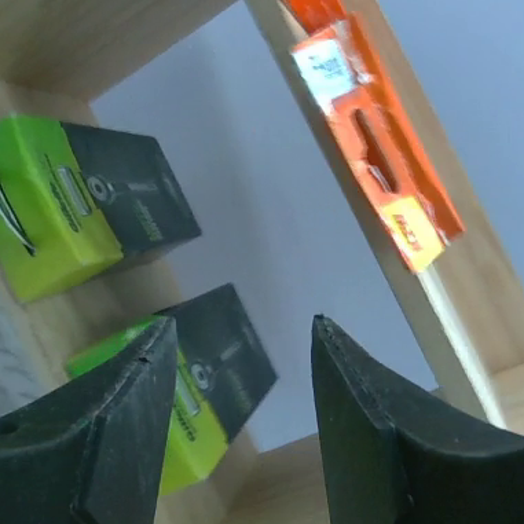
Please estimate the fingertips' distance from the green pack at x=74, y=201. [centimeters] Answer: 21.7 cm
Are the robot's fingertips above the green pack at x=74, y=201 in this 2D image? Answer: no
